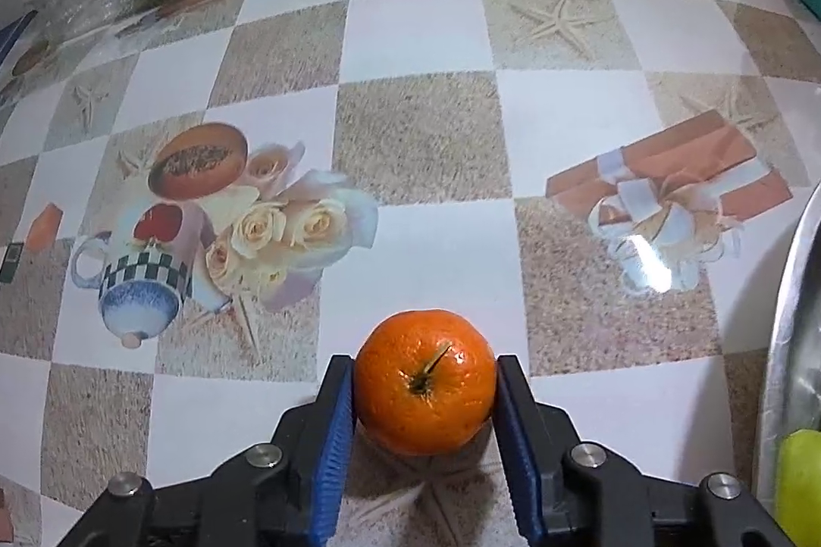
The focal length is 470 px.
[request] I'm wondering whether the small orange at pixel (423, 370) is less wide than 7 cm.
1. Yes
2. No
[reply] 1
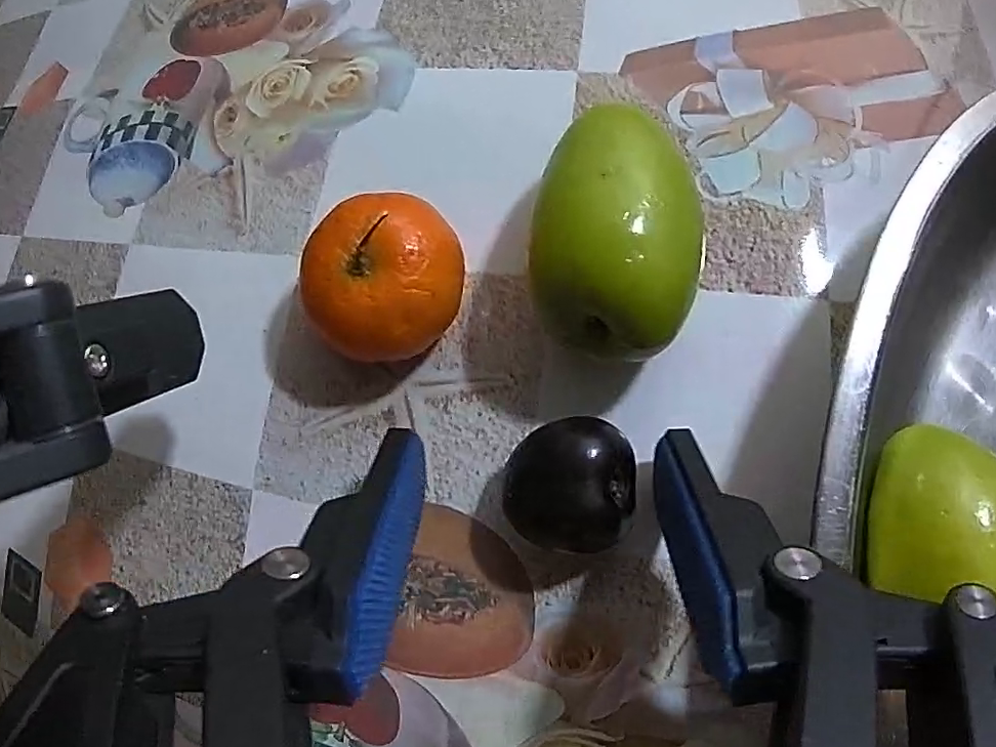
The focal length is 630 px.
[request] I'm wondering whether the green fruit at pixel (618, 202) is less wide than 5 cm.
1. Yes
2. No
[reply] 1
